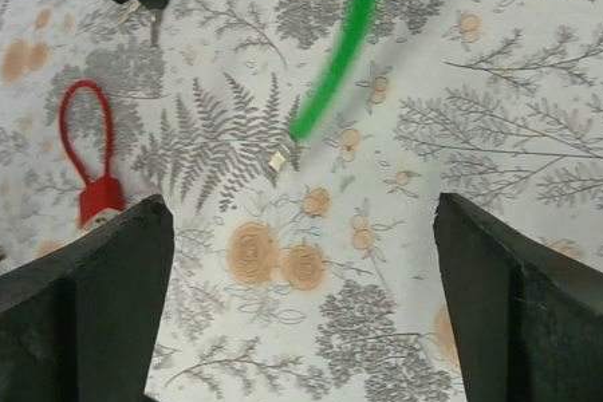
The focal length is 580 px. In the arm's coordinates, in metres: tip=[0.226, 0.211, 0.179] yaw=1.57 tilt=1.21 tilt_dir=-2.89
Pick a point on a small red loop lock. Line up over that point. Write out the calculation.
Small red loop lock: at (101, 197)
Where the gripper would land: (500, 246)
Gap right in the image ~ -0.284 m
Gap up in the image ~ 0.048 m
Image right, in the arm's axes = (cos(yaw), sin(yaw)) = (cos(1.57), sin(1.57)) = (0.001, 1.000)
Image up, in the arm's axes = (-sin(yaw), cos(yaw)) = (-1.000, 0.001)
Move = gap right * image right + gap up * image up = -0.284 * (0.001, 1.000) + 0.048 * (-1.000, 0.001) = (-0.048, -0.284) m
New position = tip + move = (0.226, 0.211) + (-0.048, -0.284) = (0.178, -0.073) m
Distance to move = sqrt((-0.048)**2 + (-0.284)**2) = 0.288 m
Lined up already (within 0.02 m)? 0.288 >= 0.02, so no
